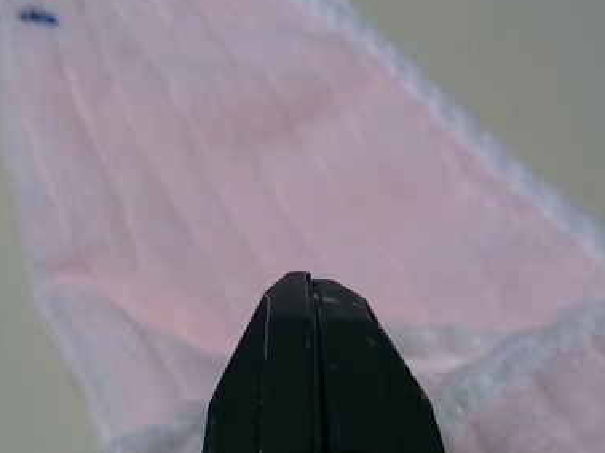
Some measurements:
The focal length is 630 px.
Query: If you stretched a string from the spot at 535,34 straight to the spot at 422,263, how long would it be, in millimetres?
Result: 124 mm
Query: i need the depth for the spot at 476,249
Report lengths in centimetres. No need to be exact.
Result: 14 cm
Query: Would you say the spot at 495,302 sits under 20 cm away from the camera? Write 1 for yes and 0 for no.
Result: 1
